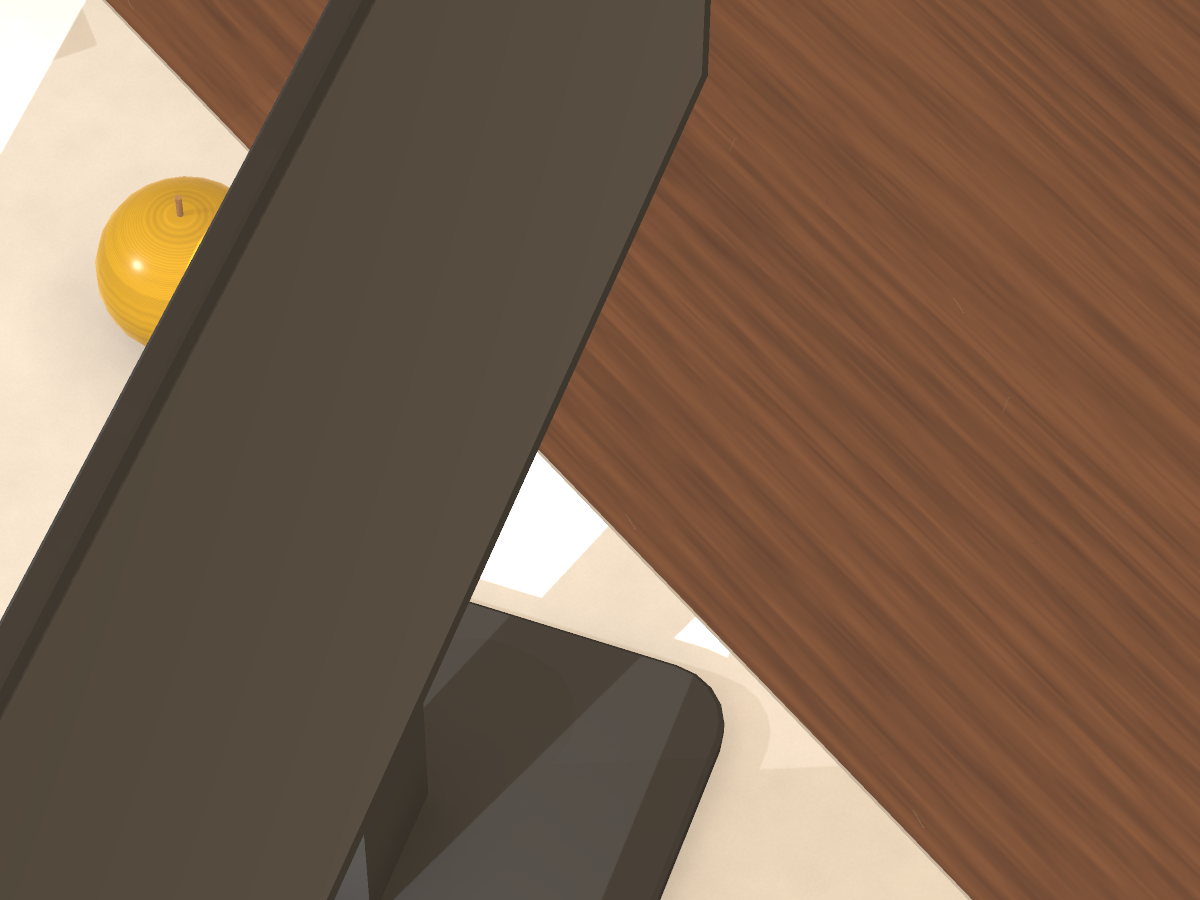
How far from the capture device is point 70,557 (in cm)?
96.8

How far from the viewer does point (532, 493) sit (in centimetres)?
155.7

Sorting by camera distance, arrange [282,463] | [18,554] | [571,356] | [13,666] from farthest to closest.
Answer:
[18,554], [571,356], [282,463], [13,666]

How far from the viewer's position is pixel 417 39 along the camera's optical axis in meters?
1.129

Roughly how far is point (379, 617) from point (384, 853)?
174 millimetres

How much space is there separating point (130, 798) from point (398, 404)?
19.5cm

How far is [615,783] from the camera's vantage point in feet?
4.830

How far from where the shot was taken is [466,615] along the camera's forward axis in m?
1.513

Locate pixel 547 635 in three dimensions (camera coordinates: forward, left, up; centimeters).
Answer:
(150.8, 1.9, -6.8)

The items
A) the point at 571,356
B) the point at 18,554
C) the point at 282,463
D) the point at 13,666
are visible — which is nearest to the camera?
the point at 13,666

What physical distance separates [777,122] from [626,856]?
1.152 meters

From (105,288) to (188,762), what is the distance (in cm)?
47.5

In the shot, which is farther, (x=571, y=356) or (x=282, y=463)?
(x=571, y=356)

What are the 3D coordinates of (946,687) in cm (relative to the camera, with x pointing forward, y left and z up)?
(231.3, -19.4, -13.3)

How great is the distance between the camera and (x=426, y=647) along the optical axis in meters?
1.354

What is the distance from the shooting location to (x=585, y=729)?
1485 millimetres

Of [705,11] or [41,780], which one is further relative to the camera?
[705,11]

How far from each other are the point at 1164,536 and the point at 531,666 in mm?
940

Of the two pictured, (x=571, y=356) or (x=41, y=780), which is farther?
(x=571, y=356)

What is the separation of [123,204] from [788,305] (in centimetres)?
94.7

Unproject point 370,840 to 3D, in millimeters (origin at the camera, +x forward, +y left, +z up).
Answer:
(1402, 78, -132)

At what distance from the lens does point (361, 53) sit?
1080 mm

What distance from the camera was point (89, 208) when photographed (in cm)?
163.4
